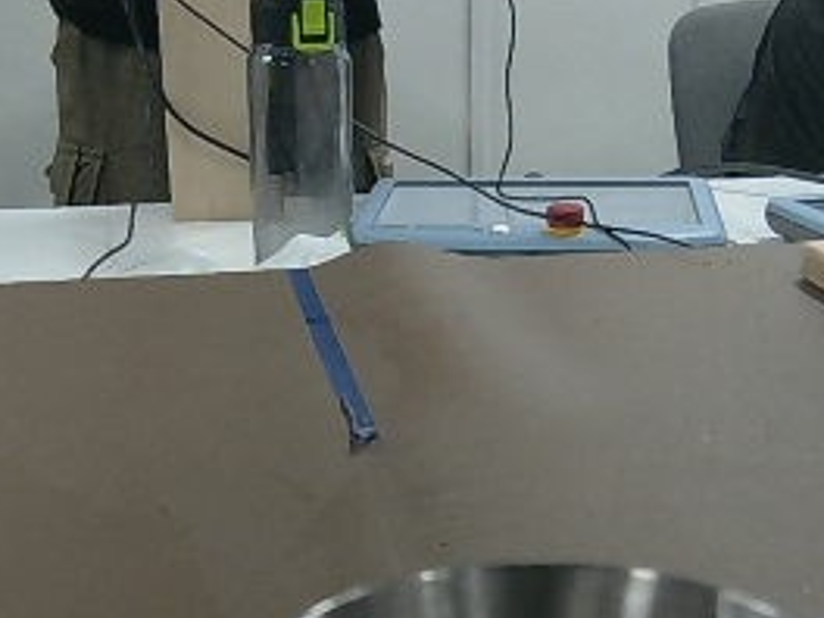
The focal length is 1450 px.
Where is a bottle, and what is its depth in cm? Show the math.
Location: (304, 88)
Opposite edges: (252, 113), (352, 109)
Apparent size = sqrt((352 - 252)^2 + (113 - 109)^2) = 100 px
True size ≈ 6.6 cm
Distance from the camera = focal length * true size / apparent size = 1450 * 6.6 / 100 = 95.7 cm
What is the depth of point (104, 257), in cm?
116.1
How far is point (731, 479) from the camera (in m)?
0.465
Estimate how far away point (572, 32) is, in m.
2.660
